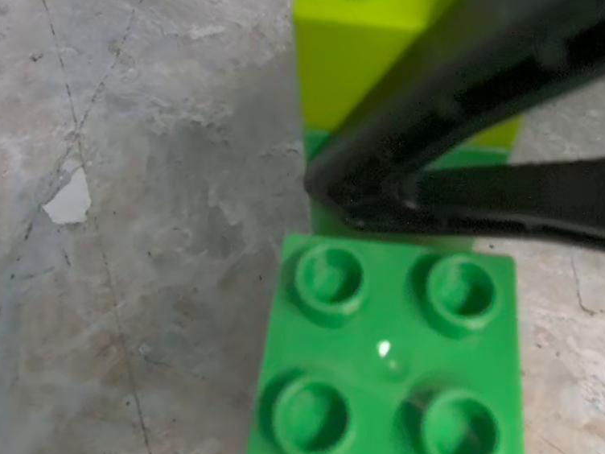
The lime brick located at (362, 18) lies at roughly 0.06 m from the camera.
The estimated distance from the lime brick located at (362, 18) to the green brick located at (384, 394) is 0.04 m.
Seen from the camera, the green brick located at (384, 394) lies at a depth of 0.06 m.
